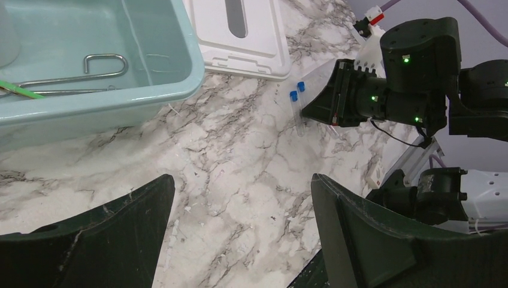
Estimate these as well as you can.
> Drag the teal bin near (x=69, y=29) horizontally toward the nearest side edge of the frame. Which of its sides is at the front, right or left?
left
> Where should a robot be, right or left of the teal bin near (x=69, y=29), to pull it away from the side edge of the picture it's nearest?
right
